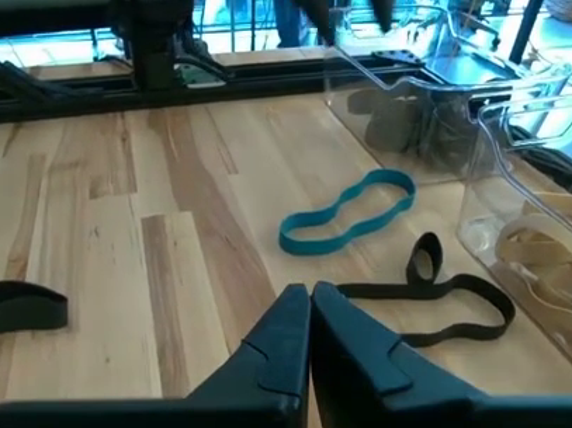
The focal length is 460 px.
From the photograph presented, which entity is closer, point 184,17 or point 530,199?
point 530,199

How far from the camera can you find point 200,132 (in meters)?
0.521

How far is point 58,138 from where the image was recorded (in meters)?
0.497

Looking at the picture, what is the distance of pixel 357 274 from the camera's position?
350 millimetres

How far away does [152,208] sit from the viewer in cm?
40.3

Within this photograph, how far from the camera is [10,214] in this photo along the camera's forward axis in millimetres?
387

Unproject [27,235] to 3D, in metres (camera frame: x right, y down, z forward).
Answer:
(-0.214, 0.017, 0.366)

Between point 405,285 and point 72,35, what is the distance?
0.721 m

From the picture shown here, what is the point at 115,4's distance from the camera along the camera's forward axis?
1.612ft

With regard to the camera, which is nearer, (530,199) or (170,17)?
(530,199)

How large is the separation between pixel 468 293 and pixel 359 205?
126 millimetres

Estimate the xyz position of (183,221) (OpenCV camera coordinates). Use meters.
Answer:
(-0.089, 0.006, 0.390)

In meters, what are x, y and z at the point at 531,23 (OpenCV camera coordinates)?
(1.562, -1.216, 2.964)

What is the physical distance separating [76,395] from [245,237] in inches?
6.76

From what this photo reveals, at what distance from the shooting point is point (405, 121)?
0.445 meters

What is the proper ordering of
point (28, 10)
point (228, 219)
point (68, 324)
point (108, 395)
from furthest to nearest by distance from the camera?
point (28, 10)
point (228, 219)
point (68, 324)
point (108, 395)

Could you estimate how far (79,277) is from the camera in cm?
33.2

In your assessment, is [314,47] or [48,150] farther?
[314,47]

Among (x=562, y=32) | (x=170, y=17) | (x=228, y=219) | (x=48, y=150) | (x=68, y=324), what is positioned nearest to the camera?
(x=68, y=324)

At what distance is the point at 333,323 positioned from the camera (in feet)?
0.267

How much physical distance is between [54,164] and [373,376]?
466 mm

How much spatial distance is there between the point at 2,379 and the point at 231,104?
412 mm

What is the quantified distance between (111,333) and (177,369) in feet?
0.179
